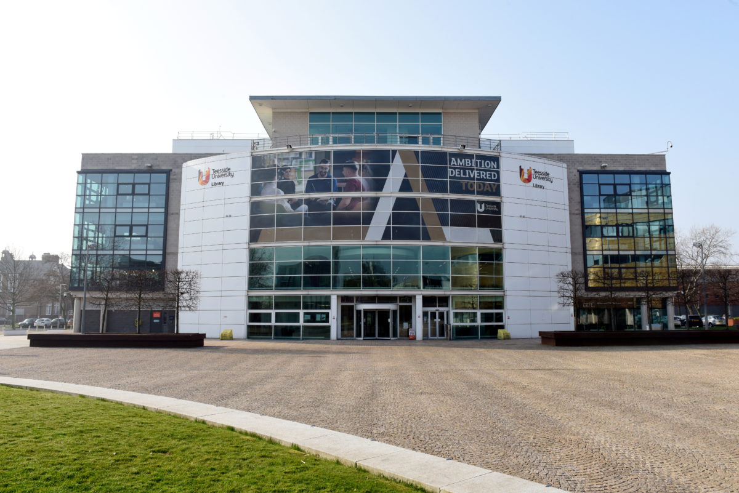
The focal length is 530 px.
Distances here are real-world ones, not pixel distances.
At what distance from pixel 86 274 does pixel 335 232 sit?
23155mm

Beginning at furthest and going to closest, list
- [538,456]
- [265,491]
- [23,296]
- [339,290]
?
[23,296] > [339,290] > [538,456] > [265,491]

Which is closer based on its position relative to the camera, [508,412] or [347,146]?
[508,412]

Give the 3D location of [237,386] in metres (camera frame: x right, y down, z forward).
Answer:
(-3.79, 4.03, 15.21)

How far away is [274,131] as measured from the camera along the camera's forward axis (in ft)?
152

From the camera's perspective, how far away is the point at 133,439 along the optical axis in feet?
25.7

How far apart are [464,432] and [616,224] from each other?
46380 mm

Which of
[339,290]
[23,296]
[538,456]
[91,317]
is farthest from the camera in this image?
[23,296]

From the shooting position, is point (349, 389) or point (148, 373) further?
point (148, 373)

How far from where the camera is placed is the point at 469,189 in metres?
41.7

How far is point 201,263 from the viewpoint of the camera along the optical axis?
4344 cm

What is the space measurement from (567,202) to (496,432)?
132 feet

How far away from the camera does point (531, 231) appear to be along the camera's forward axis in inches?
1711

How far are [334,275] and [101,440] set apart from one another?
32399mm

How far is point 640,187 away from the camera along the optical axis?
50719 mm

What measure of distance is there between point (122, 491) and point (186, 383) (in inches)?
415

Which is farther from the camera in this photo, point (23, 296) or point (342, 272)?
point (23, 296)

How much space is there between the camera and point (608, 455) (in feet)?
26.5

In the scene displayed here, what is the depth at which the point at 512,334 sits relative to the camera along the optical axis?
137 feet

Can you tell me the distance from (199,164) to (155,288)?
469 inches

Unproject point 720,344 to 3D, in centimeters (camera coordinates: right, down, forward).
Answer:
(2126, 596, 3206)

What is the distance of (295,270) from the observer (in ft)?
134

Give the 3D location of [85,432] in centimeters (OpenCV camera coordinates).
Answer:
(-432, 283, 805)
